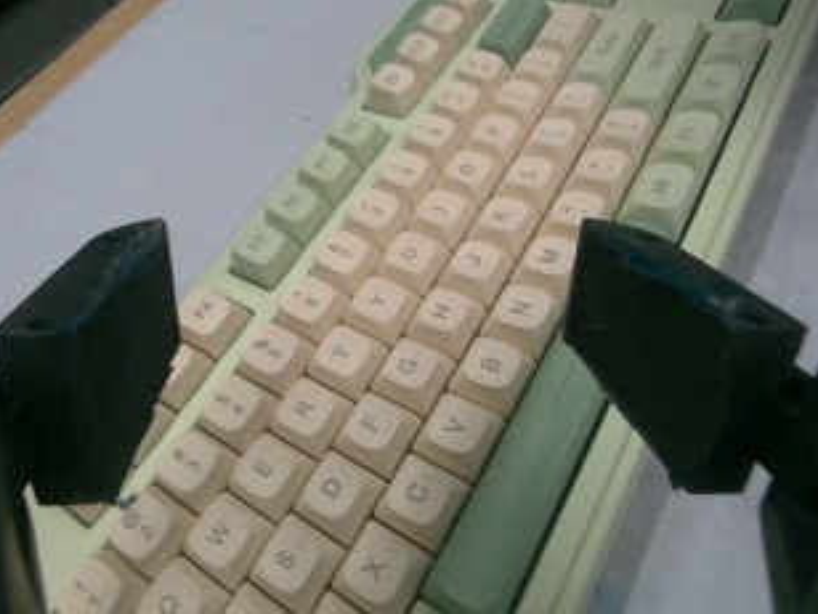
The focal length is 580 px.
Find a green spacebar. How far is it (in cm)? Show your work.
Location: (476, 578)
Endpoints: (486, 470), (558, 504)
Span in the image = sqrt((558 - 486)^2 + (504 - 470)^2) = 80 px
Actual span ≈ 1.7 cm
Depth = focal length * actual span / span in the image = 580 * 1.7 / 80 = 12.3 cm
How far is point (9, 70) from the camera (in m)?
1.506
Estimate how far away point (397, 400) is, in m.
0.153
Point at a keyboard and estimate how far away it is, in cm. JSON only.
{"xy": [391, 453], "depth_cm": 14.4}
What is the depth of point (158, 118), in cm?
32.8
